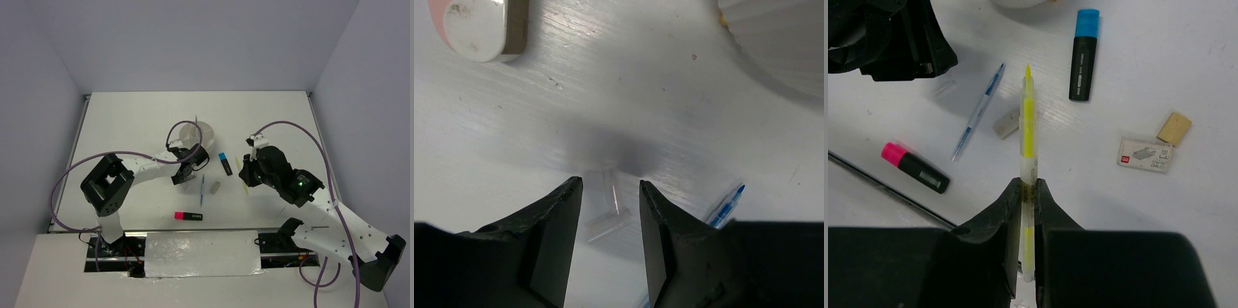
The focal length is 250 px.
Operator: Distance of the tan eraser at column 1174, row 127 relative to the blue highlighter at column 1084, row 54 in meters? Return JSON.
Robot: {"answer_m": 0.130}
Operator: Let me know the depth of the small white printed box at column 1144, row 154. In meters, please. Return JSON.
Robot: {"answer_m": 0.273}
Operator: Which is further off, the yellow stick at column 1029, row 122 or the blue highlighter at column 1084, row 54? Return JSON.
Robot: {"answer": "blue highlighter"}
Operator: Is pixel column 914, row 157 farther from the camera than the tan eraser at column 1174, row 127? Return JSON.
Robot: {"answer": true}
